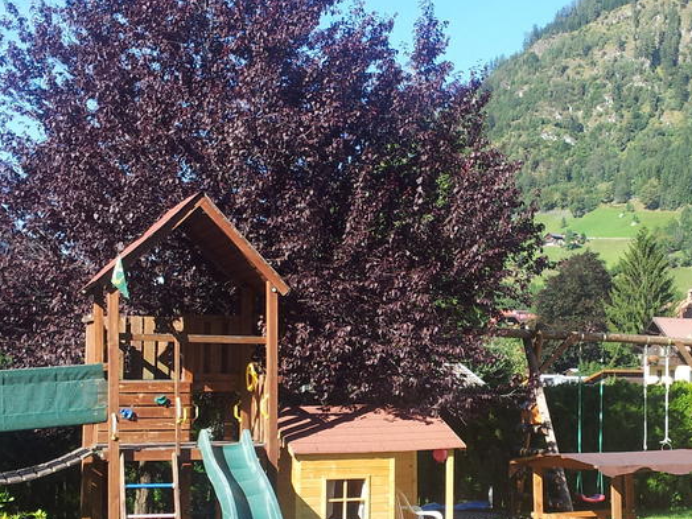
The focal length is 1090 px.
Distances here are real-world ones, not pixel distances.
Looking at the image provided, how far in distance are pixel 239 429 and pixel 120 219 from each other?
12.9 ft

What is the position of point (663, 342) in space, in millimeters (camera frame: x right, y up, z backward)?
(5973, -1560, -20070)

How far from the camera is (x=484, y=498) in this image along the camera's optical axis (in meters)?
22.2

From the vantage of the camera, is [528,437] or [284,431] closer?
[284,431]

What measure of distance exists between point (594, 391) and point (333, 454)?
31.7ft

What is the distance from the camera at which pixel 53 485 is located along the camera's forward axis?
18949 mm

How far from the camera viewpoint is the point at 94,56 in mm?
19526

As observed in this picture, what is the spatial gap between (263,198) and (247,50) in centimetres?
280

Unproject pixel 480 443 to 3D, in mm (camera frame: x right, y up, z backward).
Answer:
(2695, -3699, -21731)

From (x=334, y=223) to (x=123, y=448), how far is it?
587 centimetres

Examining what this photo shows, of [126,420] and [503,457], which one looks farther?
[503,457]

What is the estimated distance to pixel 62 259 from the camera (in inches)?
747

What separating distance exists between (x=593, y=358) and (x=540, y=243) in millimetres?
57711

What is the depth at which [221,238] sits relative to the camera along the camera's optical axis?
15.8 m

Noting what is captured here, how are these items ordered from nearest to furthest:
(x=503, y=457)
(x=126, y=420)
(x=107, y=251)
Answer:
1. (x=126, y=420)
2. (x=107, y=251)
3. (x=503, y=457)

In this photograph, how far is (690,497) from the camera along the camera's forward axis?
23265 mm

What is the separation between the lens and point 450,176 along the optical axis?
19.3 metres

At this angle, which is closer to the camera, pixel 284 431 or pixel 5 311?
pixel 284 431

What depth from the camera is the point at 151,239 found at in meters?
14.7

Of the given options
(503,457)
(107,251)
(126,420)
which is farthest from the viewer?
(503,457)

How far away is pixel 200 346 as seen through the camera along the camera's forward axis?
17.0 meters

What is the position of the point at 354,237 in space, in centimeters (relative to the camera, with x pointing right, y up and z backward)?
(15, 35, -1760)

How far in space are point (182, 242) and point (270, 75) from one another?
3306 millimetres
